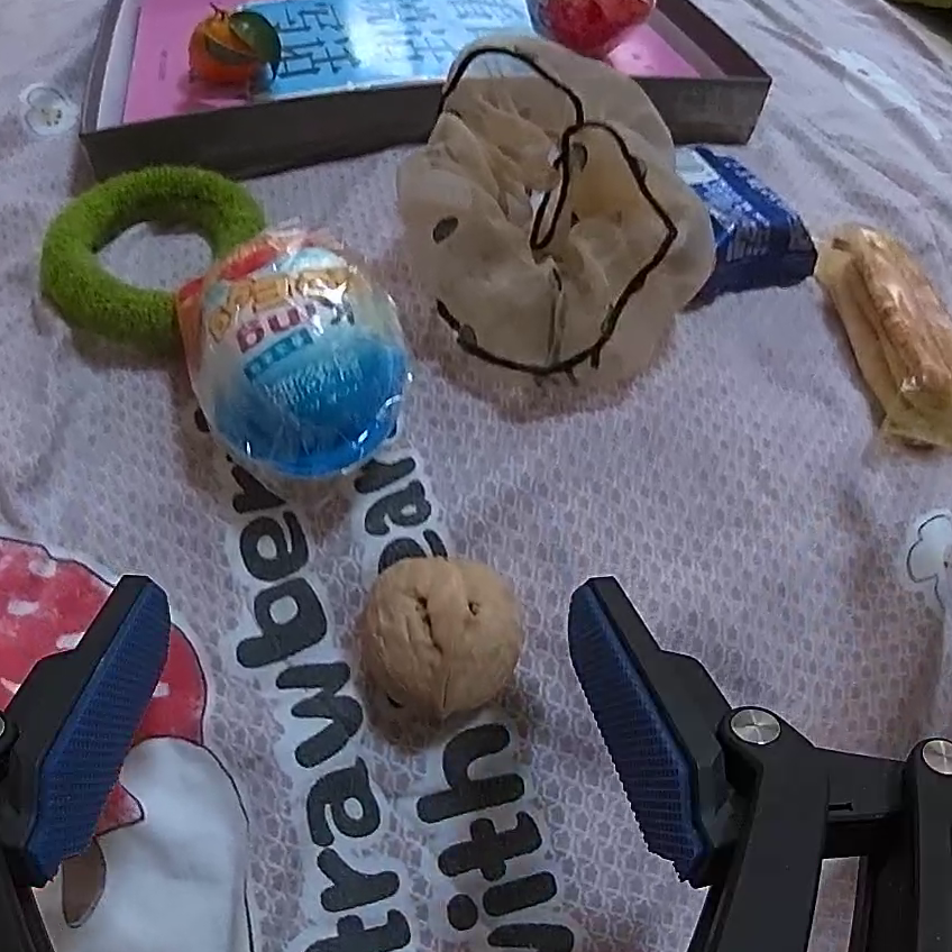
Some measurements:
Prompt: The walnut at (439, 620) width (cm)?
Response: 3.2 centimetres

